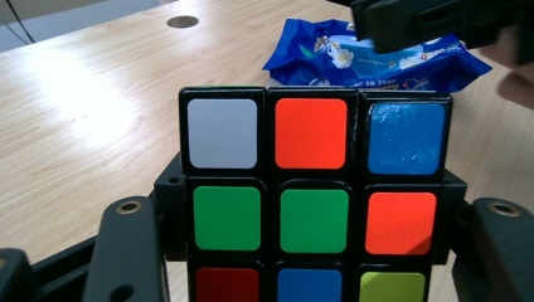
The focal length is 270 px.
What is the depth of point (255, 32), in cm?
41.2
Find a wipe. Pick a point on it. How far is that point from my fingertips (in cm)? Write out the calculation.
Where the fingertips would meet: at (291, 155), depth ≈ 11.2 cm
Wipe: at (319, 58), depth ≈ 28.1 cm
Ahead = object depth - fingertip depth = 28.1 - 11.2 = 16.9 cm
Right of the fingertips ≈ 4.4 cm
Down from the fingertips ≈ -9.7 cm
Total distance = √(ahead² + right² + down²) = √(16.9² + 4.4² + (-9.7)²) = 20.0 cm
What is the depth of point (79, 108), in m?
0.276
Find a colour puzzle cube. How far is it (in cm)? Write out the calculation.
Position in the image: (314, 161)
Edges: (185, 194), (442, 194)
Size in pixels = 442 - 185 = 257 px
Real size ≈ 6.8 cm
Distance = focal length × real size / size in pixels = 270 × 6.8 / 257 = 7.1 cm
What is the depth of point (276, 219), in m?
0.073
